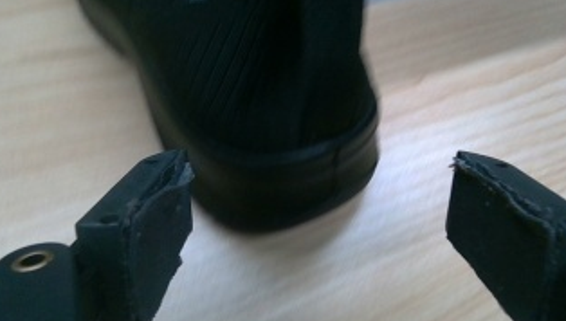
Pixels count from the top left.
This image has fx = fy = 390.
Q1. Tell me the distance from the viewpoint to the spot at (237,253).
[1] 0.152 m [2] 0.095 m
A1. 1

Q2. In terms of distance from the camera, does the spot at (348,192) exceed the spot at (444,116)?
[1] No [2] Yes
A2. 1

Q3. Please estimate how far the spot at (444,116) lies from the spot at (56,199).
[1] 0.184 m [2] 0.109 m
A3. 1

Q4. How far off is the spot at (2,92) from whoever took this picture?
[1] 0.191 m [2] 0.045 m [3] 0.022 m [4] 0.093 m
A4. 1

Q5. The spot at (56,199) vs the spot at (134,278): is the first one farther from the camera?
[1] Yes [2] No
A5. 1

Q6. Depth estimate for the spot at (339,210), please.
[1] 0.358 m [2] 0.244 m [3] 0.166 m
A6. 3

